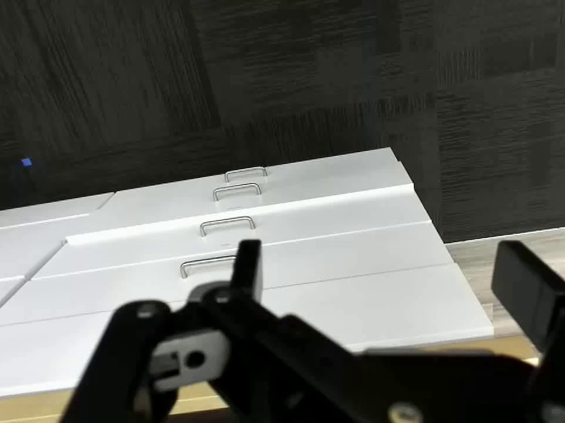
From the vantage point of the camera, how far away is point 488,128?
1203 mm

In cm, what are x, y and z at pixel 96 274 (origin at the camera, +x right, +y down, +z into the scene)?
(-34.8, 11.8, 82.5)

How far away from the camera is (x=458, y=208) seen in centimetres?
133.2

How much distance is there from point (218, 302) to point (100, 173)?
1.343m

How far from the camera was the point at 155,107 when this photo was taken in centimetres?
123.3

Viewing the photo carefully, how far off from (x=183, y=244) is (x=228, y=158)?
0.478 meters

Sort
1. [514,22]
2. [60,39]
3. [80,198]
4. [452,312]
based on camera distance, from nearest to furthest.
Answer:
[452,312], [514,22], [60,39], [80,198]

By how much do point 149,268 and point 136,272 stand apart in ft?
0.081

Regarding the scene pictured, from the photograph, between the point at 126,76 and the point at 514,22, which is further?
the point at 126,76

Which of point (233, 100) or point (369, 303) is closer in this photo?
point (369, 303)

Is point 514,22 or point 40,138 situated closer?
point 514,22

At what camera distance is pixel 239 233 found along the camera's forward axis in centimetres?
86.6

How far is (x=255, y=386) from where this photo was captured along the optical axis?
0.318ft

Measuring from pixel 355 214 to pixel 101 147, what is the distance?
83.6 centimetres

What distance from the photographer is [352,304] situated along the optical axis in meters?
0.596

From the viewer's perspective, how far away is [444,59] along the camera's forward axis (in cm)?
112.4

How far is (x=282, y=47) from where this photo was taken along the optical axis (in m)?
1.139

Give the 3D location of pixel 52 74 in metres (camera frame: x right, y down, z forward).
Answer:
(-0.629, -0.374, 1.207)

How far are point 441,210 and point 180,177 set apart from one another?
32.11 inches

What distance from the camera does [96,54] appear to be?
3.865ft

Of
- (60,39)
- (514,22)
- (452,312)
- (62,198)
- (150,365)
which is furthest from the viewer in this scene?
(62,198)

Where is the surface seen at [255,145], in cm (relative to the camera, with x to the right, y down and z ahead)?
(-7.8, -19.4, 127.0)

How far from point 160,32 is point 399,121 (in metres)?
0.688
